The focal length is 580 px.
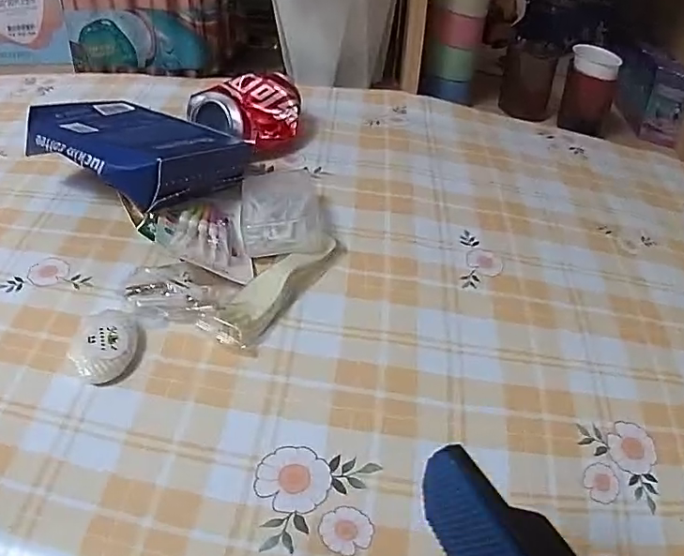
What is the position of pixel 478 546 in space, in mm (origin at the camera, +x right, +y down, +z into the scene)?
(26, 45, 91)

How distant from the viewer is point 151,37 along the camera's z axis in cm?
63.4

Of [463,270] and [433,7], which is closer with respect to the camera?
[463,270]

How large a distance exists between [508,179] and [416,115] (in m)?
0.138

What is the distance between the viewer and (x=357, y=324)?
1.213 feet

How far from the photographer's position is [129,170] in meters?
0.358

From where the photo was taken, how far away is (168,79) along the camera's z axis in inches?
24.93

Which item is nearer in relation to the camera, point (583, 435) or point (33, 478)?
point (33, 478)

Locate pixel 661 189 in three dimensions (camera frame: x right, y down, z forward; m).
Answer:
(0.370, -0.098, 0.581)

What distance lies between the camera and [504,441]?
1.035ft

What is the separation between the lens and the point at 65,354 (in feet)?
1.041

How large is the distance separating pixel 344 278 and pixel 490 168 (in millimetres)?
232

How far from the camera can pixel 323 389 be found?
32.8 cm

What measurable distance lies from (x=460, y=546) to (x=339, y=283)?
11.94 inches

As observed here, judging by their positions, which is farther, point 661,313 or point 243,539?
point 661,313

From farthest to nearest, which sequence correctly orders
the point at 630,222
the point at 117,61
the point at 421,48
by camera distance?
the point at 117,61 → the point at 421,48 → the point at 630,222

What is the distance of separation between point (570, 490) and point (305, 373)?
172 millimetres

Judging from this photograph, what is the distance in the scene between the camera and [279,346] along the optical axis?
1.140 feet

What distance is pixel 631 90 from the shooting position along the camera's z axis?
0.749 meters

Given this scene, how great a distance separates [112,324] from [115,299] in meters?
0.041

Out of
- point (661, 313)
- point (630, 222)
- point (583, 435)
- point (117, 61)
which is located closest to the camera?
point (583, 435)

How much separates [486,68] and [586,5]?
0.217 meters

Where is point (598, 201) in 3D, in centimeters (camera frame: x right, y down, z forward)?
(26.0, -7.5, 53.5)
